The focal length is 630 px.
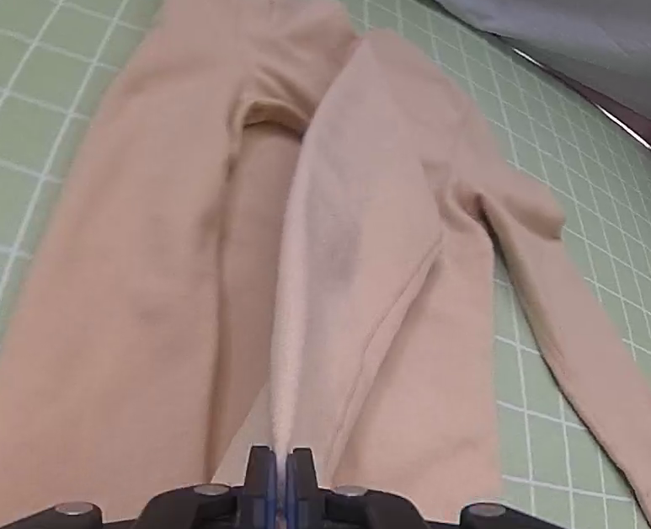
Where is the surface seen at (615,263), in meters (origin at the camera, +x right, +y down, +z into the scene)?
(0.267, -0.005, 0.538)

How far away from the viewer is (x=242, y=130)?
0.353m

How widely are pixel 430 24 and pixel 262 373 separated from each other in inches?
17.35

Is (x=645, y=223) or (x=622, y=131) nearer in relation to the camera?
(x=645, y=223)

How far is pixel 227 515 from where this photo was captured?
0.103 meters

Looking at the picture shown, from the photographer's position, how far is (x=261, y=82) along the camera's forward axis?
36.6 cm

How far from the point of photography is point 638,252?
581 mm

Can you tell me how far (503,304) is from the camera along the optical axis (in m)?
0.409

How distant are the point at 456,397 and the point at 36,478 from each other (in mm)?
220

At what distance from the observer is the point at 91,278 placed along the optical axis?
254 millimetres

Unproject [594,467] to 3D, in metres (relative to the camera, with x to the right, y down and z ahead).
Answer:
(0.183, 0.132, 0.380)

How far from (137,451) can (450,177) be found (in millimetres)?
289

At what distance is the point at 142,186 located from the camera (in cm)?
29.2

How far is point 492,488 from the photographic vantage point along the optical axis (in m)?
0.314

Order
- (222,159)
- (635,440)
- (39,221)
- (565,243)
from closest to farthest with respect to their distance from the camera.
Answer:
(39,221) → (222,159) → (635,440) → (565,243)

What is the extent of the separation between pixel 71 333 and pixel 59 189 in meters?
0.080

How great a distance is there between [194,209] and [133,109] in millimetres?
74

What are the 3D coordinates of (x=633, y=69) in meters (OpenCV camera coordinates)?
(0.360, -0.232, 0.648)

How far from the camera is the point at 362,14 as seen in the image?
1.716ft

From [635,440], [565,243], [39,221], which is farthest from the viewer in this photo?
[565,243]

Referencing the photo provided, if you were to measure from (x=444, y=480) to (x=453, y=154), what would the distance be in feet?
0.811

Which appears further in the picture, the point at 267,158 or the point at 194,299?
the point at 267,158

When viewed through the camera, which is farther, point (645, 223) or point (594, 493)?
point (645, 223)
